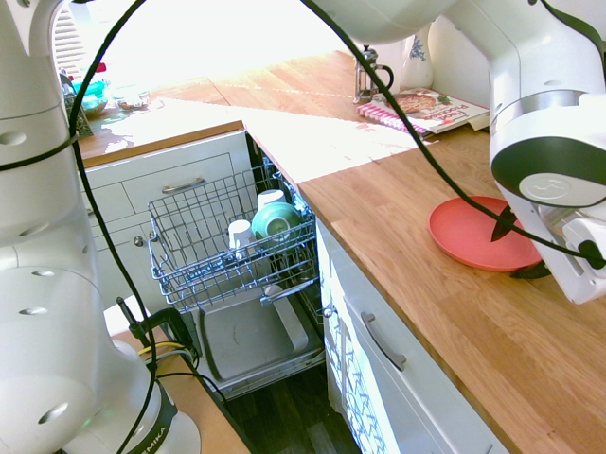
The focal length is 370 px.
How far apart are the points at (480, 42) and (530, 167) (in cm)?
13.5
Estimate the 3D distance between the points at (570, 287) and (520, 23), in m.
0.31
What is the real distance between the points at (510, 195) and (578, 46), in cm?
21.2
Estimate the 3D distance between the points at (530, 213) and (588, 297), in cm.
11.8
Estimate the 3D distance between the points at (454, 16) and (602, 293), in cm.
34.2
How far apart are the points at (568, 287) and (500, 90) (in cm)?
26.0
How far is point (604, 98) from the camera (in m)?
0.29
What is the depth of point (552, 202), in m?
0.34
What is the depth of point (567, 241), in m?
0.43
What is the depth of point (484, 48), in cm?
36.1
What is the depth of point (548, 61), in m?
0.33
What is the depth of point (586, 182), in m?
0.31
